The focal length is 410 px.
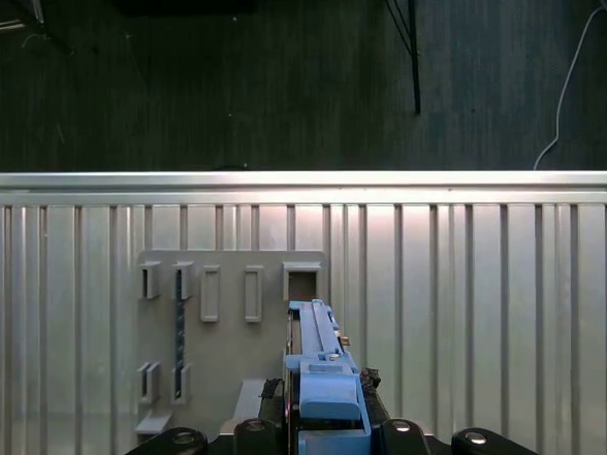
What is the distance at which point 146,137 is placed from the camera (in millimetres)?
1261

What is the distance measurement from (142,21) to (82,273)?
1111 mm

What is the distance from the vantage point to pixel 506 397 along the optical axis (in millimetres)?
460

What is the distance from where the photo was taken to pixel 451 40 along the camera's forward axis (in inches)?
51.26

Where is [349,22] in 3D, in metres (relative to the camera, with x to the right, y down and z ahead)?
(0.145, -0.649, 1.285)

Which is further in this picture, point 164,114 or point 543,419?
point 164,114

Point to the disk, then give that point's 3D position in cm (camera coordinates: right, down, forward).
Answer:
[319,370], at (0.5, 4.7, 13.5)

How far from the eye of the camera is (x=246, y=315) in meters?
0.44

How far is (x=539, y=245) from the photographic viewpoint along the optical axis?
462 mm

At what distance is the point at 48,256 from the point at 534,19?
1521mm

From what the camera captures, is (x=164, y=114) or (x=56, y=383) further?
(x=164, y=114)

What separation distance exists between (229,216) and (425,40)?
44.51 inches

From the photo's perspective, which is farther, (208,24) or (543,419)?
(208,24)

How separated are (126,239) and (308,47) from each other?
3.394ft

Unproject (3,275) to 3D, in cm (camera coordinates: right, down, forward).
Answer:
(-33.4, 5.4, 44.3)

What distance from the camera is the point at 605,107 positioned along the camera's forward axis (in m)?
1.32

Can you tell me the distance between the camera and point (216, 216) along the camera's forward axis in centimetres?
45.2

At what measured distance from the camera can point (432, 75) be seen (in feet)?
4.25
